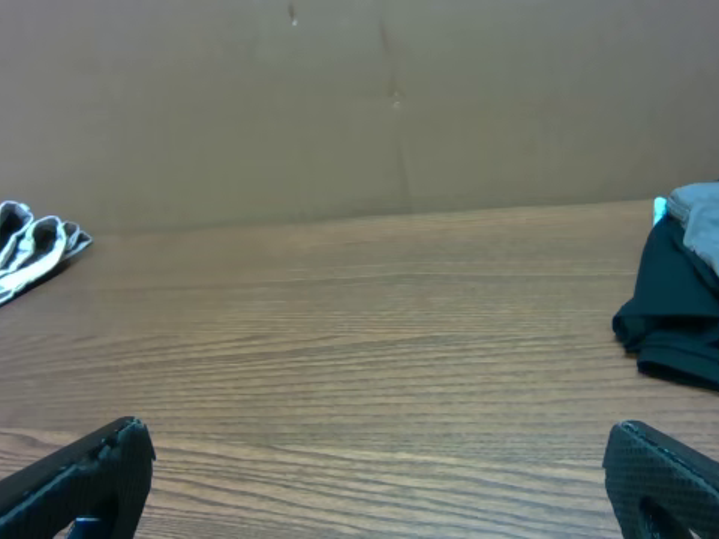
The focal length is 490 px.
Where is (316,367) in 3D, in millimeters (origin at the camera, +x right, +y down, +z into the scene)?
(-34, 79, 392)

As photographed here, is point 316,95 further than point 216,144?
No

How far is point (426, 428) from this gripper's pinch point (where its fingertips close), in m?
0.238

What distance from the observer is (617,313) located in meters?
0.353

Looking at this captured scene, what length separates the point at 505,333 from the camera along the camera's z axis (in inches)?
15.31

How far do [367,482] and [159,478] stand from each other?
0.139m

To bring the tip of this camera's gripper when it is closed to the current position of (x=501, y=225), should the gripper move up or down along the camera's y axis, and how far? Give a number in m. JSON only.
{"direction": "up", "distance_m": 0.086}

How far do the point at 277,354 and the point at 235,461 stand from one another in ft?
0.364

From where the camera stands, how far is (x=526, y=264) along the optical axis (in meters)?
0.474

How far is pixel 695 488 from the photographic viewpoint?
0.222ft

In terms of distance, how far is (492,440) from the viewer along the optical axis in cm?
29.9

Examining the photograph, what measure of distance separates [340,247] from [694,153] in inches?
16.60

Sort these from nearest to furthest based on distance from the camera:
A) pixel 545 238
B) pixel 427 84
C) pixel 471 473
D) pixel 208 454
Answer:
pixel 471 473
pixel 208 454
pixel 545 238
pixel 427 84

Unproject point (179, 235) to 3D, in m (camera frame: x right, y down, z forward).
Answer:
(-0.258, -0.048, 0.704)

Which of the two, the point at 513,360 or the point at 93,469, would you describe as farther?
the point at 513,360

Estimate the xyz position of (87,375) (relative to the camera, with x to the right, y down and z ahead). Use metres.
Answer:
(-0.241, 0.094, 0.438)

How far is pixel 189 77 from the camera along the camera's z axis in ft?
2.004

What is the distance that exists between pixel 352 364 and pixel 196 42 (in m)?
0.444

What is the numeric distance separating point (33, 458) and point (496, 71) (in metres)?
0.561

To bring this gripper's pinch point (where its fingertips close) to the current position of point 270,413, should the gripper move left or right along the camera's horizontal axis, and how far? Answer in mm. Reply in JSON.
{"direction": "left", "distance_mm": 68}

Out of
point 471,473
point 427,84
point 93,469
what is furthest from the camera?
point 427,84

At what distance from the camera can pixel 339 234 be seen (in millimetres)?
615

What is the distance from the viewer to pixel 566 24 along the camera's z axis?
50.3 cm

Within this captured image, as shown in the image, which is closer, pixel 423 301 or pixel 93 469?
pixel 93 469

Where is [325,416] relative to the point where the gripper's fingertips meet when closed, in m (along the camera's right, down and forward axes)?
(-0.027, 0.069, 0.247)

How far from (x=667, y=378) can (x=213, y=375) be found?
0.339m

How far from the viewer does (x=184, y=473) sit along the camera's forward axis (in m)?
0.321
